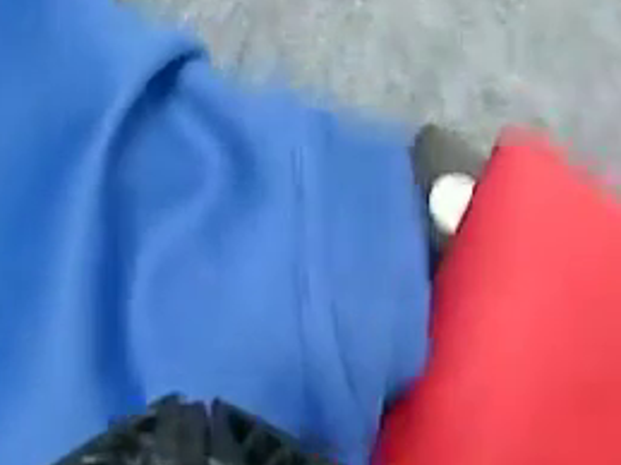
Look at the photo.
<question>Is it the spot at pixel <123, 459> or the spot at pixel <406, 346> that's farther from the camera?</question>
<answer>The spot at pixel <406, 346></answer>
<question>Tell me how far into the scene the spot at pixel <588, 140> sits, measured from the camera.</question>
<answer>25.3cm</answer>
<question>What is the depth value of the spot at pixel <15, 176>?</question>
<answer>19.1cm</answer>
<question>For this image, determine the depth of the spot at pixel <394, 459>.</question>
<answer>19.1cm</answer>
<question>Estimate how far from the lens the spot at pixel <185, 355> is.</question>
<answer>18.3cm</answer>
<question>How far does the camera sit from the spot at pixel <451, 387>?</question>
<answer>19.3cm</answer>
